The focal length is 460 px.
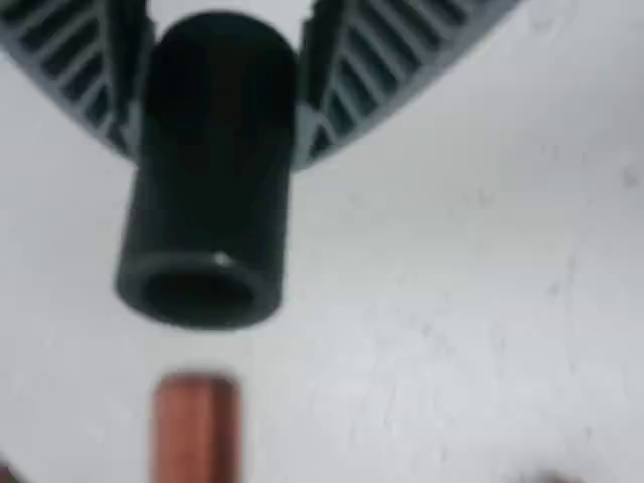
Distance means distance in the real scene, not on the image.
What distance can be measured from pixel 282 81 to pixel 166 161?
0.032 m

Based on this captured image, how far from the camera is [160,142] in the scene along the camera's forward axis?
0.096 meters

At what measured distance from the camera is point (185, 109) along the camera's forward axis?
3.82 inches

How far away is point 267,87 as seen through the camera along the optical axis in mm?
103

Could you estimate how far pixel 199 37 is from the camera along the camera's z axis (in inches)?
3.97

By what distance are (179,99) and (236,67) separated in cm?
1.4

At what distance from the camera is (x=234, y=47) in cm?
10.1

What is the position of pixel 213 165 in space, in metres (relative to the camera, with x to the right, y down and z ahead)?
(-0.021, -0.014, 0.094)

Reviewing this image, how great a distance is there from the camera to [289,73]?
107 millimetres

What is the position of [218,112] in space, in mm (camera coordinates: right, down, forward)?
(-21, -26, 97)

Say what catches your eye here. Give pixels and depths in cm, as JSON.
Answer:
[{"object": "black sleeve", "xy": [209, 171], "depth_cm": 9.3}]

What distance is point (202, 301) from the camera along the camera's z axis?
0.105 m

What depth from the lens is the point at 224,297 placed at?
10.4 cm
